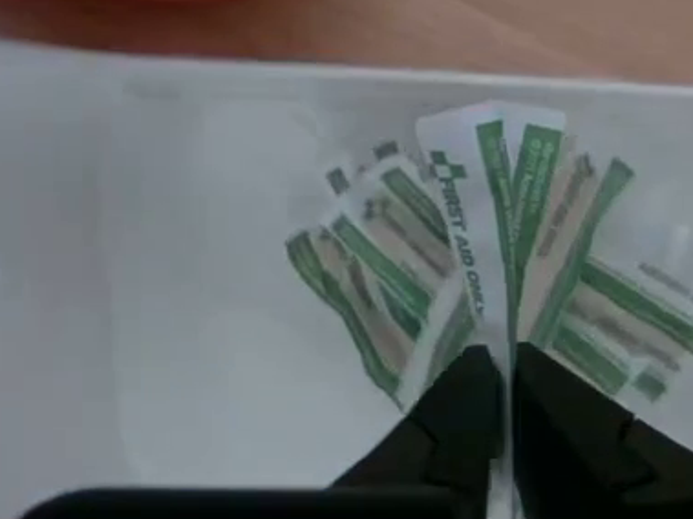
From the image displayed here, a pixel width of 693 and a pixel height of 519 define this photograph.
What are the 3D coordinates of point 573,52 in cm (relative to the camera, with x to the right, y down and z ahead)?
(5.7, -5.2, 14.1)

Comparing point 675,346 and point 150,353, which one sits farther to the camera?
point 150,353

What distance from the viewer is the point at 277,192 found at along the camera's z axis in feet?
0.528

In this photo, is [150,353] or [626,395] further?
[150,353]

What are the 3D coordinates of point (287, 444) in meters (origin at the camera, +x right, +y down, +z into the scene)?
(-0.016, 0.053, 0.174)

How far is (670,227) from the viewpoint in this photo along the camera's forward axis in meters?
0.146

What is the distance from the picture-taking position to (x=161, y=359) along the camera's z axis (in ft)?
0.586

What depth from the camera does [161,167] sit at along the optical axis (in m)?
0.168

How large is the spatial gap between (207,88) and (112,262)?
0.056 meters

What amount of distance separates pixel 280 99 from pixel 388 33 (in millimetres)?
32

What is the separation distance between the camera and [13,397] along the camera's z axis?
18.5cm

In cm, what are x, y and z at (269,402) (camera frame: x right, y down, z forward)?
(-2.1, 4.1, 17.3)

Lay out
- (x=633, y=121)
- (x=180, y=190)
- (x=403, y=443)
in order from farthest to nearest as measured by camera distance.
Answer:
(x=180, y=190) > (x=633, y=121) > (x=403, y=443)

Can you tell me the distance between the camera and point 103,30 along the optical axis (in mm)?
160

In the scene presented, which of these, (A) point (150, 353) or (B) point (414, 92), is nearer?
(B) point (414, 92)

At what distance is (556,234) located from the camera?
5.84 inches

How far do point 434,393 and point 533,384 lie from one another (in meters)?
0.014

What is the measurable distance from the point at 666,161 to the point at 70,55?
0.514 ft

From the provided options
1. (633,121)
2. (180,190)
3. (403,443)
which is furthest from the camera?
(180,190)

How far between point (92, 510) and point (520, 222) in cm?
12.4

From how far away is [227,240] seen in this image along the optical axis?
0.167m

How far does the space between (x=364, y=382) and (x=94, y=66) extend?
109mm

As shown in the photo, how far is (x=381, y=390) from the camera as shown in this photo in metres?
0.165
